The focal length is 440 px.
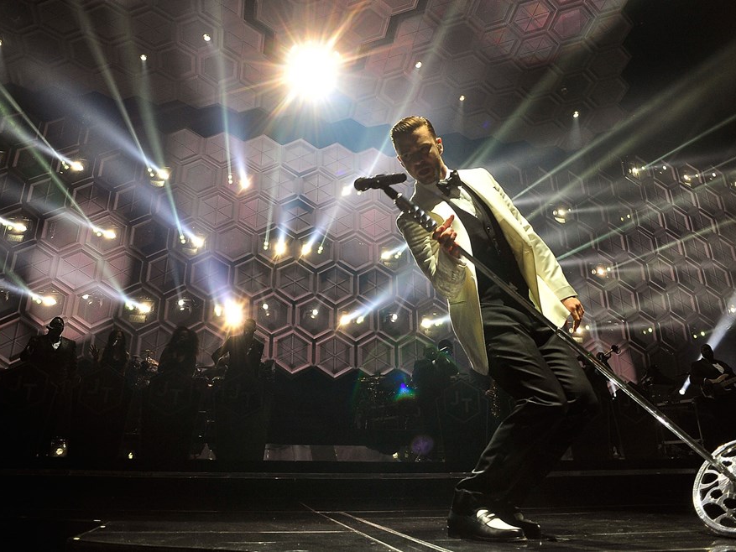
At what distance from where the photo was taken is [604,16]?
5.77 m

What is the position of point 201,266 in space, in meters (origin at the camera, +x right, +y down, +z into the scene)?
(-2.59, -0.15, 6.80)

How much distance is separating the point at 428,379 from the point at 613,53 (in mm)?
5739

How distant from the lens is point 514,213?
1628mm

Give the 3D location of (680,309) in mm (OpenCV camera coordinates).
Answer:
(5665, 604, 8013)

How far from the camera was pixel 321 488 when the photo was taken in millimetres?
2499

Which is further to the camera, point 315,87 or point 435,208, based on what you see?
point 315,87

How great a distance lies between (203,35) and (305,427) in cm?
547

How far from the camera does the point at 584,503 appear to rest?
242 cm

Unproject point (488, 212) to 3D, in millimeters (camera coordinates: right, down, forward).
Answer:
(447, -234, 1627)

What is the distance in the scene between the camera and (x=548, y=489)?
2.64 meters

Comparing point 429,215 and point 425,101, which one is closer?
point 429,215

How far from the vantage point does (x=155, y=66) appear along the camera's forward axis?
655 cm

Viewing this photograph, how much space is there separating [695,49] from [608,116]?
5.97ft

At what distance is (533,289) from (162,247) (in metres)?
6.45

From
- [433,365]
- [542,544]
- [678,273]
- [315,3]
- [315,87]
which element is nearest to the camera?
[542,544]

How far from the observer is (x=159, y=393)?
9.63ft

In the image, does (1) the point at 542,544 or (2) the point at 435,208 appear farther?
(2) the point at 435,208

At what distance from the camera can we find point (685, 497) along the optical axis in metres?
2.64

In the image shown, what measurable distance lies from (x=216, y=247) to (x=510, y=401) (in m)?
5.23

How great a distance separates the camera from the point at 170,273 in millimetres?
6646

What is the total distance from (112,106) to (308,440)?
6.13 metres

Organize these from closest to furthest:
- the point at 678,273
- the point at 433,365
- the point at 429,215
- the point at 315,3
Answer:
the point at 429,215 < the point at 433,365 < the point at 315,3 < the point at 678,273
